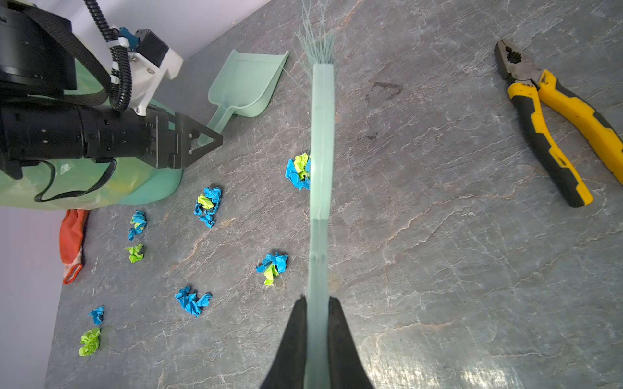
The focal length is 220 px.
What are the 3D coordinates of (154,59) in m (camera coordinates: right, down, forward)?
(-0.193, -0.145, 0.263)

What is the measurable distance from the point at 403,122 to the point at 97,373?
70.7 centimetres

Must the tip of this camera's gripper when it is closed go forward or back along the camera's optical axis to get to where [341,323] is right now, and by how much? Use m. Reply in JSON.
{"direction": "back", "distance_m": 0.017}

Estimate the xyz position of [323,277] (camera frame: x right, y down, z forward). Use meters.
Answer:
(0.003, 0.035, 0.090)

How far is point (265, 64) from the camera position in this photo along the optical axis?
413mm

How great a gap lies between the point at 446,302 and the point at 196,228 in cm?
39.6

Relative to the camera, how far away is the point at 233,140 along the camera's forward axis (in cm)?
40.7

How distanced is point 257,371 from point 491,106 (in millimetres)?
419

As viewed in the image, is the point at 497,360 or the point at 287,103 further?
the point at 287,103

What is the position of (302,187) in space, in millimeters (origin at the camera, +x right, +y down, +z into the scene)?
(-18, -1, 310)

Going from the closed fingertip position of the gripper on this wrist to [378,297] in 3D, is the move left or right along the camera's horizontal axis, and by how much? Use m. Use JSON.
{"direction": "right", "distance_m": 0.073}

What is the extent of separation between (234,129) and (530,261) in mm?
445

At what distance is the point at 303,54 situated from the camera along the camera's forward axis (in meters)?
0.378

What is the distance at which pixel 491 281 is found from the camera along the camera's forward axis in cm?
21.1

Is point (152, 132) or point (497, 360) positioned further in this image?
point (152, 132)

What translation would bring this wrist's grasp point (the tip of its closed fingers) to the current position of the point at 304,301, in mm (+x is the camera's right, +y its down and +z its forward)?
(-3, -7, -6)

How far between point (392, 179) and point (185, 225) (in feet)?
1.239

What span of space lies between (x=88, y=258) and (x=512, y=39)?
90.0 centimetres

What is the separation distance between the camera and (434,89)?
0.891ft

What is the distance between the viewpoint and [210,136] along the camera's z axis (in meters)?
0.321

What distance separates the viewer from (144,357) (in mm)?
386

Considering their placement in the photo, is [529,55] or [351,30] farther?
[351,30]

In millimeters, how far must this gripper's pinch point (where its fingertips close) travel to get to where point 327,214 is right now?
40

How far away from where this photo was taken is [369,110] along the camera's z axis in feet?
0.992

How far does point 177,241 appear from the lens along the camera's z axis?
413 millimetres

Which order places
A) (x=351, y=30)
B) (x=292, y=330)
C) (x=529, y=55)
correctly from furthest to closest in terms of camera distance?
(x=351, y=30)
(x=529, y=55)
(x=292, y=330)

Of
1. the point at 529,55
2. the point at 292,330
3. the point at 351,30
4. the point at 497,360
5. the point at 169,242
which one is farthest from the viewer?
the point at 169,242
